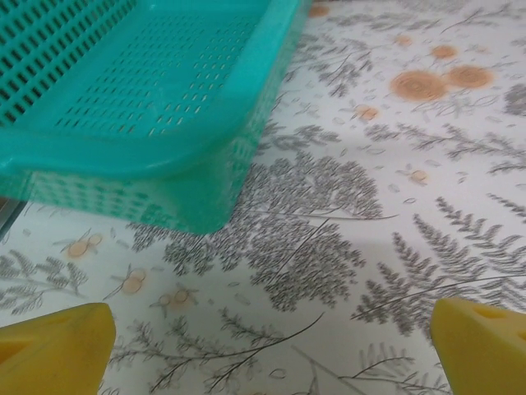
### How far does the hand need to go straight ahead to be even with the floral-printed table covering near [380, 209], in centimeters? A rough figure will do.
10 centimeters

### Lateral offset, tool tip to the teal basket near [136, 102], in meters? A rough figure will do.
left 0.12 meters

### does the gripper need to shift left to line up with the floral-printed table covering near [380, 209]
nope

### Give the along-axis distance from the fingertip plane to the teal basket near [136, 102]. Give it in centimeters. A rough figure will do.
22 centimeters

